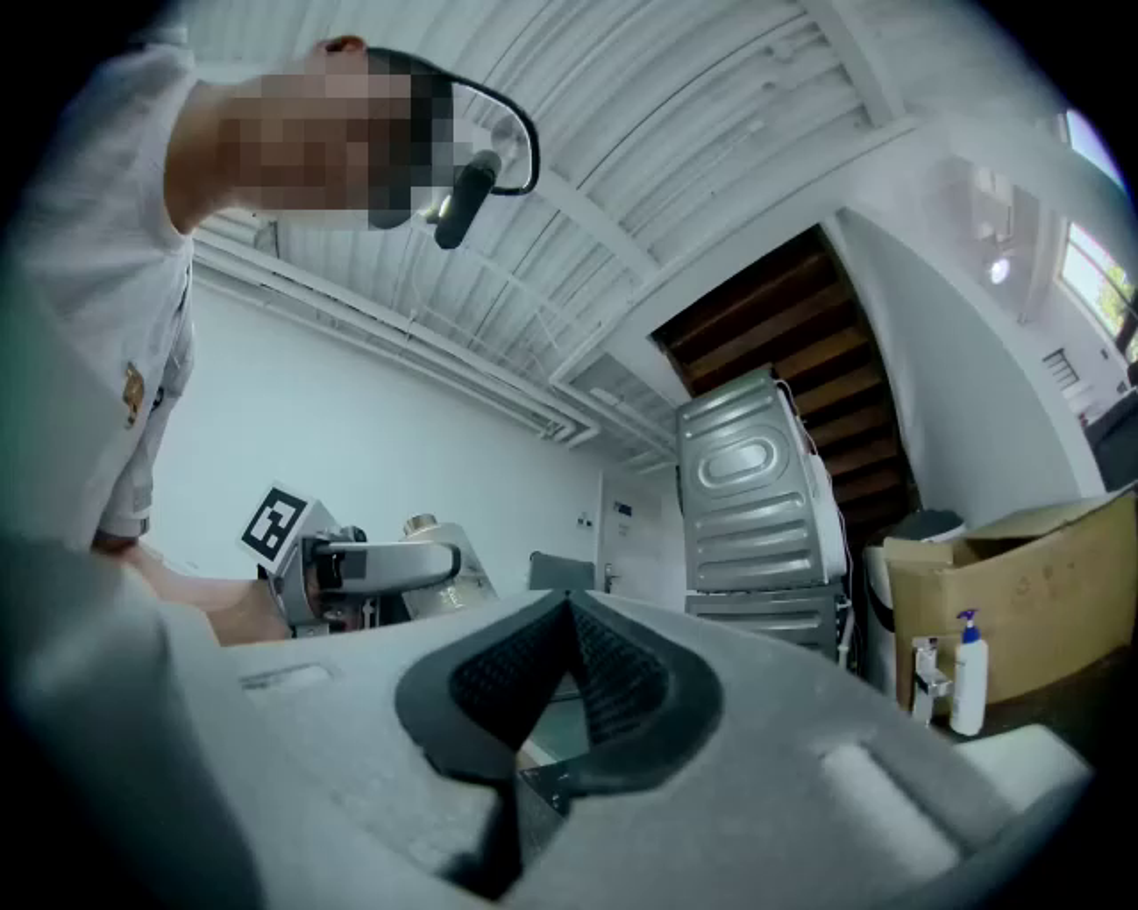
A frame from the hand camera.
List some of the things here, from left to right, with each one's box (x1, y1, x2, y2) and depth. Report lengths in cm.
gray chair: [528, 551, 596, 590], 195.2 cm
silver metal appliance: [677, 370, 846, 658], 74.1 cm

